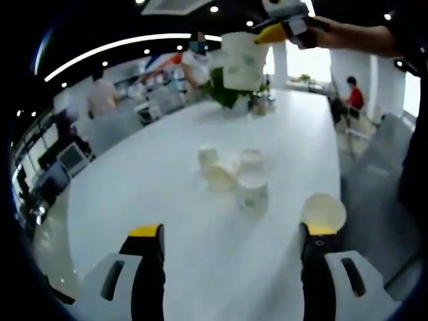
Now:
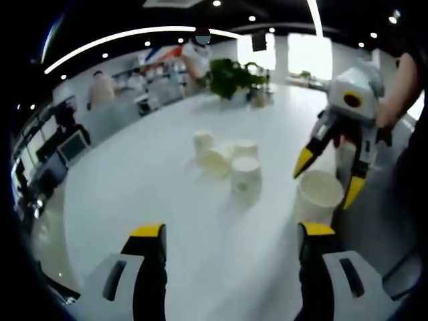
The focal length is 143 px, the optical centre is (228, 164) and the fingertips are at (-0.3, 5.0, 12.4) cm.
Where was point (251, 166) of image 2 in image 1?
[258, 183]
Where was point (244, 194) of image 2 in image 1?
[251, 210]
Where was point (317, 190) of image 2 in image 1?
[324, 212]
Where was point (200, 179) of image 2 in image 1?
[205, 192]
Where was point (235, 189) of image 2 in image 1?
[242, 204]
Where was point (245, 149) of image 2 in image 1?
[251, 163]
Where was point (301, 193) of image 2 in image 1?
[308, 214]
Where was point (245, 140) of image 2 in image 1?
[250, 154]
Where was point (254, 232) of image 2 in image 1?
[262, 246]
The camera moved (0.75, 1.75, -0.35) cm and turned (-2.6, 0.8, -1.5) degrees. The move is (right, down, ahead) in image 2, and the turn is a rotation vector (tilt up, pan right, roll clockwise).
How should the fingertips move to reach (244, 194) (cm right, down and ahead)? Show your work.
Match in image 1: (251, 210)
Lens distortion: small
Corrected for the turn = (251, 210) rotated by (2.6, -0.8, 1.5) degrees = (248, 203)
Disparity in y = 203 − 194 = 9 px, too small to triangulate
Depth ≈ 26.7 cm
Right of the camera ≈ 3.0 cm
Down from the camera ≈ 5.8 cm
Offset = (right, down, depth) − fingertips = (3.0, 5.8, 26.7) − (-0.3, 5.0, 12.4) = (3.3, 0.8, 14.3) cm
Between the fingers? no
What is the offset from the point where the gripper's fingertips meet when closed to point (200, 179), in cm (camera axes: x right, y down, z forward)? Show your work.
Match in image 1: (205, 192)
Lens distortion: small
Corrected for the turn = (205, 192) rotated by (2.6, -0.8, 1.5) degrees = (202, 185)
Disparity in y = 185 − 179 = 6 px, too small to triangulate
Depth ≈ 35.0 cm
Right of the camera ≈ -7.1 cm
Down from the camera ≈ 3.8 cm
Offset = (right, down, depth) − fingertips = (-7.1, 3.8, 35.0) − (-0.3, 5.0, 12.4) = (-6.8, -1.2, 22.6) cm
Between the fingers? no
